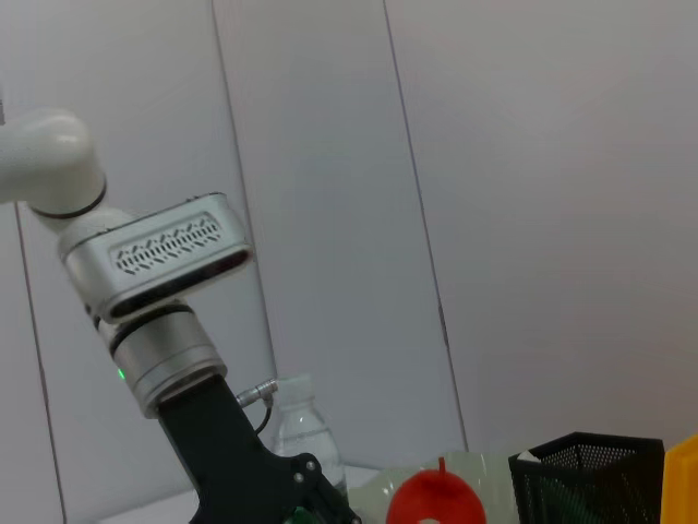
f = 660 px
The orange seen at [437, 501] has a depth from the camera of 22 inches.
The camera sees point [283, 345] at a depth of 41 inches.
Between point [235, 438] and point [644, 145], the greater distance from the camera belongs to point [644, 145].
The estimated distance from point [51, 391] to point [283, 345] is 13 inches.
Seen from the camera, point [681, 78] lies at a depth of 21 inches.
